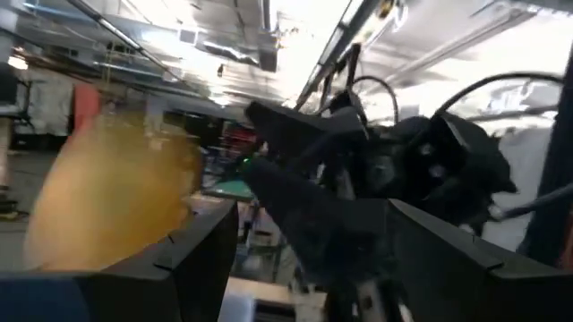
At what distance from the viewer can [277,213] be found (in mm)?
151

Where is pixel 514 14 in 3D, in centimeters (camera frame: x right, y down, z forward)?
(171.6, -113.0, 217.9)

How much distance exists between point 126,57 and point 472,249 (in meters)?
5.499

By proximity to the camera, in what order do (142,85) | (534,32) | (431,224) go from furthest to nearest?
(142,85) > (534,32) > (431,224)

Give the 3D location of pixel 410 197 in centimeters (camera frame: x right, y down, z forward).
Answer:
(7.7, 2.1, 18.3)

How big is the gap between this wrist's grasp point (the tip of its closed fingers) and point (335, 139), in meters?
0.087

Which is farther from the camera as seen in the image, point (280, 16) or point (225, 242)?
point (280, 16)

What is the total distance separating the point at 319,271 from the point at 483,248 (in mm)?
103

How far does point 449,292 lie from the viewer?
70mm

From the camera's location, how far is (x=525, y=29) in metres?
2.278

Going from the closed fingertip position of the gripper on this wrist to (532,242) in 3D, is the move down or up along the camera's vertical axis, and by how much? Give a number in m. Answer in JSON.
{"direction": "down", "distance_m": 0.141}

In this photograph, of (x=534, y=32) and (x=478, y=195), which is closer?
(x=478, y=195)

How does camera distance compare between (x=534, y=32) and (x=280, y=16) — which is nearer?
(x=534, y=32)

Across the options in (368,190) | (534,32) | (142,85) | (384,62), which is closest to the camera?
(368,190)

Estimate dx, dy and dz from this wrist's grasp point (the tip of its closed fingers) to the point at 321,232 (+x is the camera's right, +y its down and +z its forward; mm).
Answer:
(8, 17, 44)

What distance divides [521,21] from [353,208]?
292.3 cm

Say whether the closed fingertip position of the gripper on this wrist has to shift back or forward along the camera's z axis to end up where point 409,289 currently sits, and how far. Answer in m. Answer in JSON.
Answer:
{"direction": "back", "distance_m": 0.022}

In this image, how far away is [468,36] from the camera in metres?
2.489

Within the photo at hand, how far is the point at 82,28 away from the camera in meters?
4.080

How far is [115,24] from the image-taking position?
3.767m

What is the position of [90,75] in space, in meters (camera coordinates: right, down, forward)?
(-3.076, -1.370, 4.473)

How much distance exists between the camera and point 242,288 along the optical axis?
651mm

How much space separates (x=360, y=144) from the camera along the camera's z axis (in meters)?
0.199

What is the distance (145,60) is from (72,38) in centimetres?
102.7

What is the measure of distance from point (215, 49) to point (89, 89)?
221.3cm

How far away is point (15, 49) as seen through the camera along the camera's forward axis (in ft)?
13.364

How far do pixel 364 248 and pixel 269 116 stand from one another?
9.2 cm
